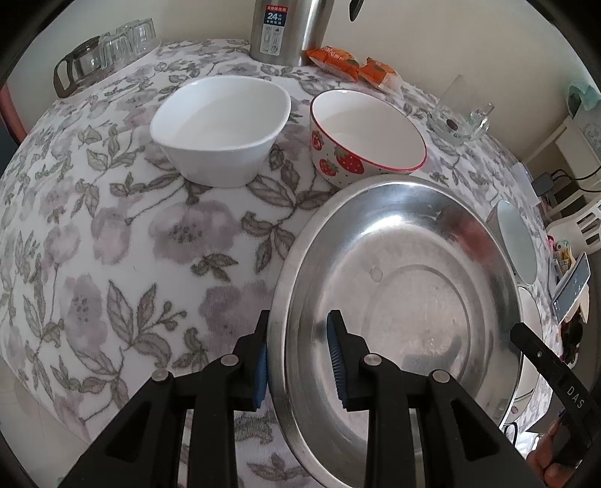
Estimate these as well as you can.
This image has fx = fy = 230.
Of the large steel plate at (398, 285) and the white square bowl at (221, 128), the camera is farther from the white square bowl.
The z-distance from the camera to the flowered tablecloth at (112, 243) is 154 mm.
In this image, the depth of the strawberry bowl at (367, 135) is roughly 230 mm.
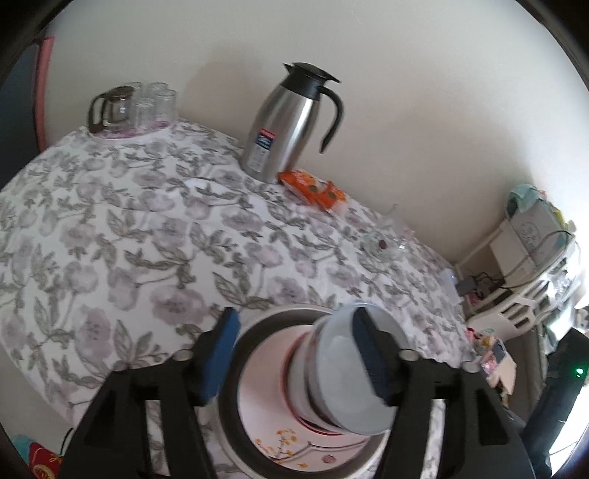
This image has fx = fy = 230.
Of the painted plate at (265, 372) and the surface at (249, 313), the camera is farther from the surface at (249, 313).
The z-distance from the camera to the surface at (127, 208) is 299 mm.
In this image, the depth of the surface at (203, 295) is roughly 287 mm.
